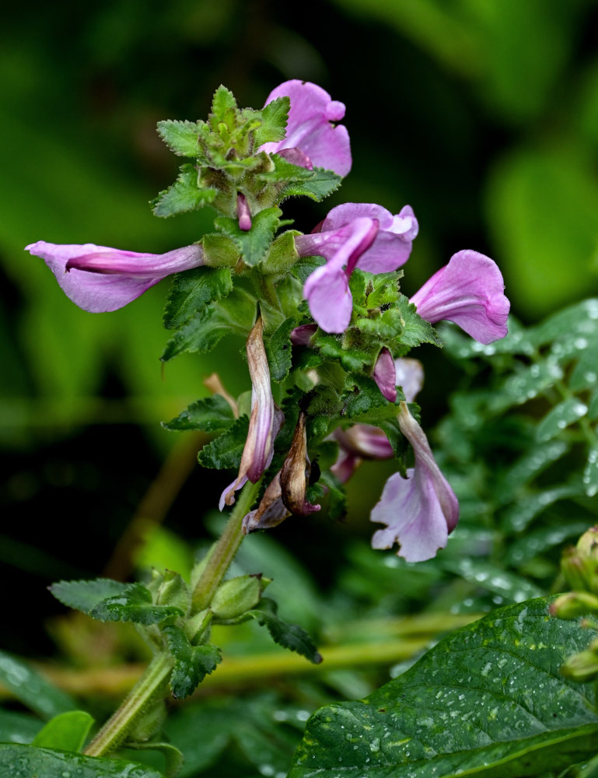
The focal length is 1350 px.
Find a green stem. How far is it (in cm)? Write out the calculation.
Pixel: (224, 549)
Opposite edges: (196, 611), (258, 481)
Size in pixels = √((258 − 196)² + (611 − 481)²) = 144 px
Actual size ≈ 1.8 cm
Depth = focal length × actual size ÷ size in pixels = 1350 × 1.8 ÷ 144 = 16.9 cm
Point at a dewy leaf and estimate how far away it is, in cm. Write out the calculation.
Pixel: (134, 608)
Opposite edges: (93, 606), (182, 611)
Size in pixels = √((182 − 93)² + (611 − 606)²) = 89 px
Actual size ≈ 1.1 cm
Depth = focal length × actual size ÷ size in pixels = 1350 × 1.1 ÷ 89 = 16.7 cm
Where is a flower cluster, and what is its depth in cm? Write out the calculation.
Pixel: (306, 313)
Opposite edges: (197, 123), (442, 547)
Size in pixels = √((442 − 197)² + (547 − 123)²) = 490 px
Actual size ≈ 5.8 cm
Depth = focal length × actual size ÷ size in pixels = 1350 × 5.8 ÷ 490 = 16.0 cm
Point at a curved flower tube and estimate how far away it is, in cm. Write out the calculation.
Pixel: (110, 271)
Opposite edges: (26, 250), (202, 264)
Size in pixels = √((202 − 26)² + (264 − 250)²) = 177 px
Actual size ≈ 2.1 cm
Depth = focal length × actual size ÷ size in pixels = 1350 × 2.1 ÷ 177 = 16.0 cm
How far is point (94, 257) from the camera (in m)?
0.155
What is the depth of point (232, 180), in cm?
15.7
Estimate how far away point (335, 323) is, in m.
0.143
